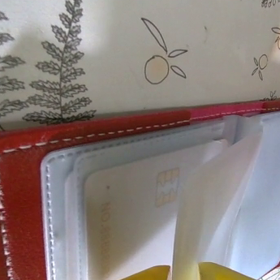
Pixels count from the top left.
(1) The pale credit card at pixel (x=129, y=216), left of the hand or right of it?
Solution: left
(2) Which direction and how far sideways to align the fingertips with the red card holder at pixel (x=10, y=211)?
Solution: left by 4 cm
